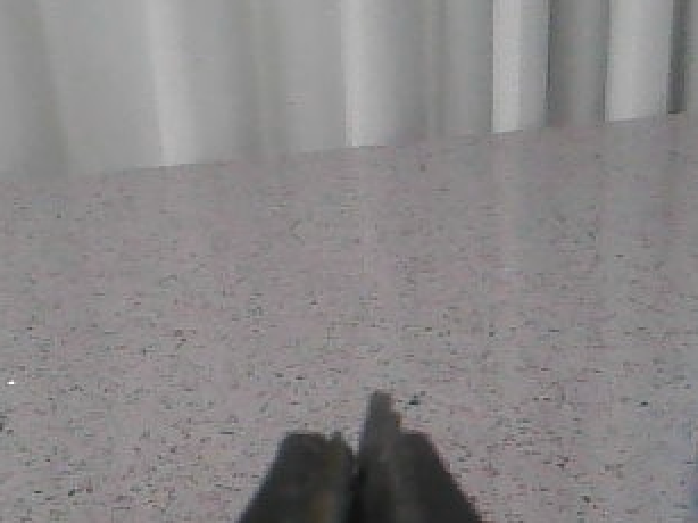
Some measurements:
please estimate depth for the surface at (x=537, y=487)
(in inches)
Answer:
Around 17.0 in.
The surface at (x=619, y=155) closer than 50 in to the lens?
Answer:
Yes.
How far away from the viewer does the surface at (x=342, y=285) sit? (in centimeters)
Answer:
Around 60.3 cm.
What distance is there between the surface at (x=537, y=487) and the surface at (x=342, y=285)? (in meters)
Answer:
Around 0.202 m.
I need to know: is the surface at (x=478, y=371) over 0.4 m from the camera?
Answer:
Yes.
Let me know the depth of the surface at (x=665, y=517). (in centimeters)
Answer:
Around 41.2 cm.
